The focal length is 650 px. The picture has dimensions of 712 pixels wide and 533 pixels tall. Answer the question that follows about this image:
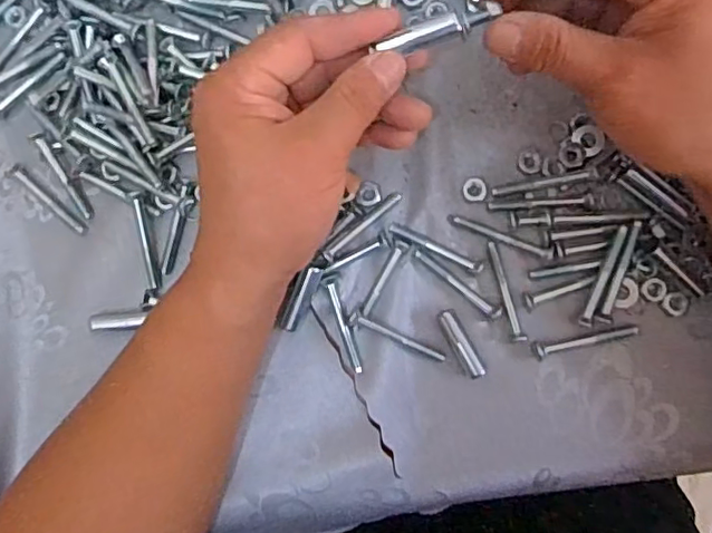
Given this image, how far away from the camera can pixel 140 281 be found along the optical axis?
1.219 ft

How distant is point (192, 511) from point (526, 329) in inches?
7.71

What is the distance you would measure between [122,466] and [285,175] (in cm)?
15.4

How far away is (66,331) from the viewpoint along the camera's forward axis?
37.4cm

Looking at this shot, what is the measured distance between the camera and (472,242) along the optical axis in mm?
359

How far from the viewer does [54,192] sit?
1.229 feet

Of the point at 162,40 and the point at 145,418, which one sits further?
the point at 162,40

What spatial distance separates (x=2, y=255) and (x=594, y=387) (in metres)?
0.34

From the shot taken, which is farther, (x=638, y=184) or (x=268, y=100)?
(x=638, y=184)

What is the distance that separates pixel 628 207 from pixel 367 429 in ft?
0.61

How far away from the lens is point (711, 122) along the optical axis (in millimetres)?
261

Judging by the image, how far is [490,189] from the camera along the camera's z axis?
358 millimetres

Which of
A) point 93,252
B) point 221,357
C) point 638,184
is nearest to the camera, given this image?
point 221,357

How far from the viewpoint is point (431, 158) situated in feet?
1.19

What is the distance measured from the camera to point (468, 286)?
35.6cm

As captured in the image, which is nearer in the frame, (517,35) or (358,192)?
(517,35)

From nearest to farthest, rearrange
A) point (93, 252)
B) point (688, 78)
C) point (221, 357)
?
point (688, 78) → point (221, 357) → point (93, 252)

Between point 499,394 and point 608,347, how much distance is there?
6.4cm

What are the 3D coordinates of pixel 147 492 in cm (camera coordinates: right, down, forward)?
(-9.6, 10.4, 30.1)

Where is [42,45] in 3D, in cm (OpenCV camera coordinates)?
(-18.0, -12.7, 37.4)

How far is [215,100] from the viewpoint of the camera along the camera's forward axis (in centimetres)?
27.0

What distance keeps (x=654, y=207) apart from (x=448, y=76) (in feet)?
0.43

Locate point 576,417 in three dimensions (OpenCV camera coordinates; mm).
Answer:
(119, 82, 353)
